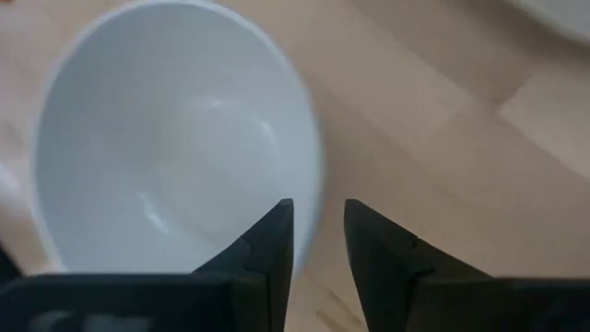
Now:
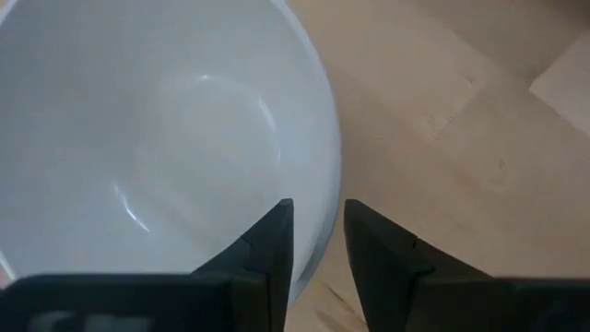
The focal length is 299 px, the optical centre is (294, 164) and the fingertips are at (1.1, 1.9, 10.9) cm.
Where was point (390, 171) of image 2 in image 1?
[378, 182]
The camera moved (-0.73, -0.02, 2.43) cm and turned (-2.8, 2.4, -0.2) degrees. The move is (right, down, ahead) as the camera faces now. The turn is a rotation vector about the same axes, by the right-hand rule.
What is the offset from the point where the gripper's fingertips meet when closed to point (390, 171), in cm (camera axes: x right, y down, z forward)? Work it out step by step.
In image 1: (378, 182)
Lens distortion: small
Corrected for the turn = (378, 182) rotated by (2.8, -2.4, 0.2) degrees = (364, 168)
Parallax in x = 364 - 390 = -26 px
Pixels from centre = 364 - 294 = 70 px
Depth = (focal length * move right - pixels from centre * move ahead) / parallax = (299 * (-0.73) - 70 * 2.43) / (-26) = (-218.27 - 170.1) / (-26) = -388.37 / (-26) = 14.9 cm
Right of the camera = (x - centre x) * depth / focal length = (390 - 294) * 14.9 / 299 = 4.8 cm
Down from the camera = (y - centre y) * depth / focal length = (171 - 164) * 14.9 / 299 = 0.3 cm
Offset = (right, down, depth) - fingertips = (4.8, 0.3, 14.9) - (1.1, 1.9, 10.9) = (3.7, -1.6, 4.0) cm
Would closing now pinch that exact spot? no
